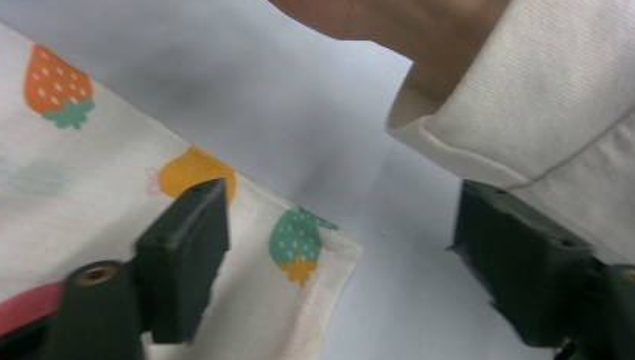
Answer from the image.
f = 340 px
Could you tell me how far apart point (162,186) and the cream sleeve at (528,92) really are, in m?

0.136 m.

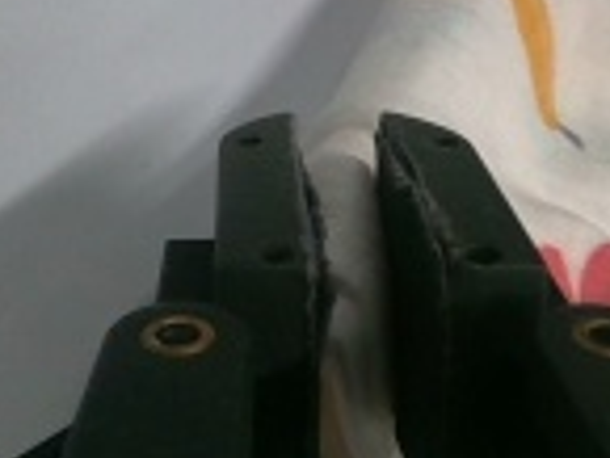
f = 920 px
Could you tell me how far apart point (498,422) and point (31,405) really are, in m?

0.051 m.

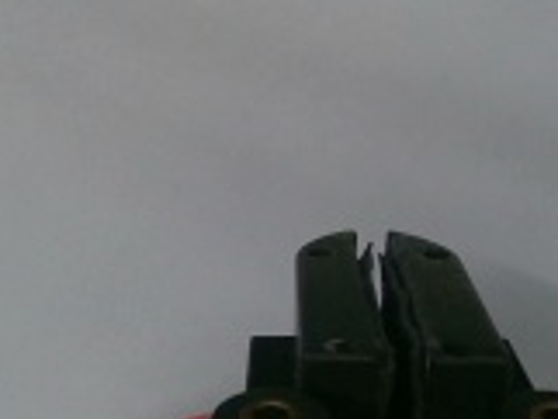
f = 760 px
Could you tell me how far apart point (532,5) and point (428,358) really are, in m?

0.120 m.

